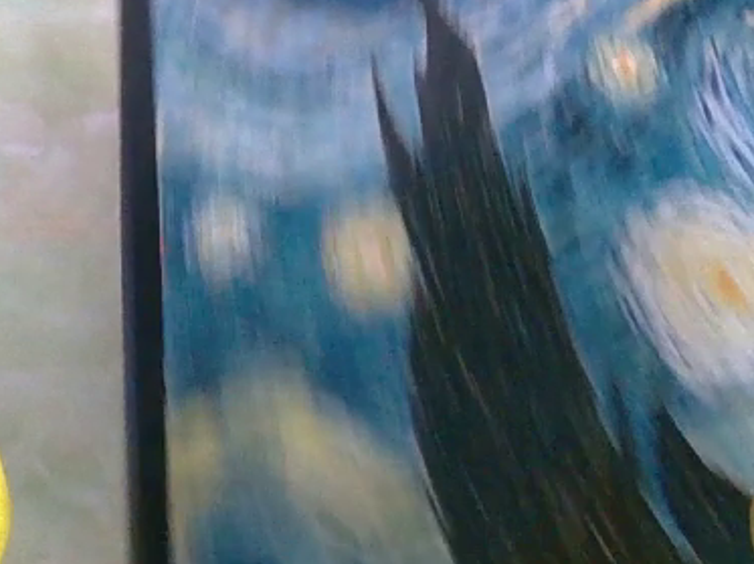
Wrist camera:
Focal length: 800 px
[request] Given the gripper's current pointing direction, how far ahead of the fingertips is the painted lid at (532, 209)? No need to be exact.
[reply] 0.04 m
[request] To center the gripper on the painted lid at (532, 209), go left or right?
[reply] Right
